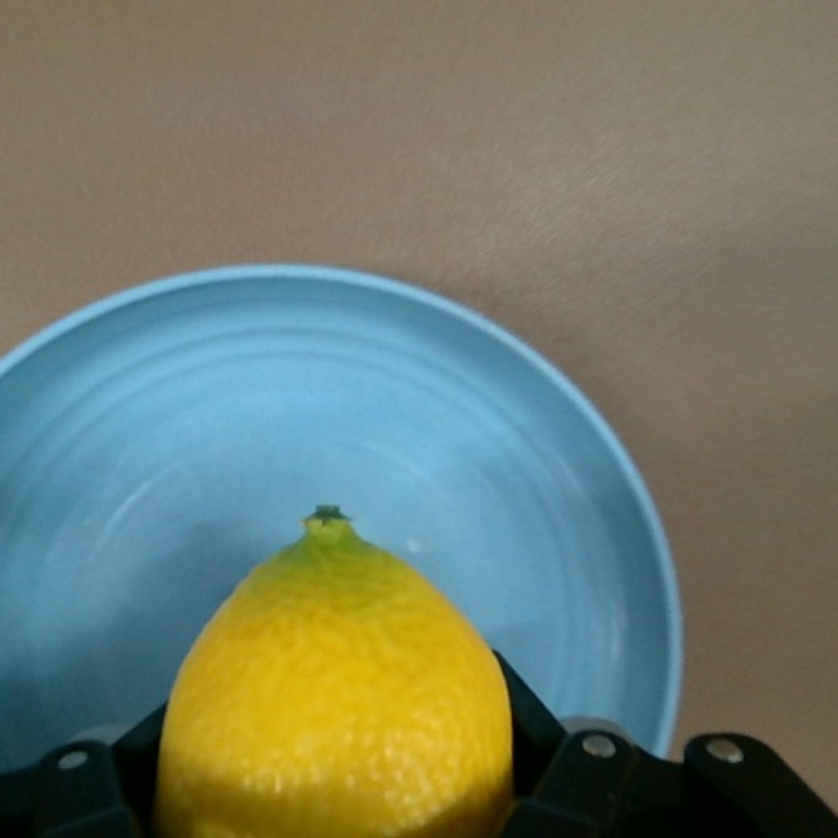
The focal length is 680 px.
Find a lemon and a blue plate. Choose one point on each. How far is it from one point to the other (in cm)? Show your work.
Lemon: at (339, 702), depth ≈ 9.2 cm
Blue plate: at (75, 515), depth ≈ 16.4 cm
Difference in the image plane ≈ 7.3 cm
Depth difference = 16.4 − 9.2 = 7.2 cm
Total distance = √(difference in the image plane² + depth difference²) = √(7.3² + 7.2²) = 10.3 cm
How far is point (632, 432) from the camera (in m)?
0.187
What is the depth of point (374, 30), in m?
0.169
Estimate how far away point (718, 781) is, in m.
0.097
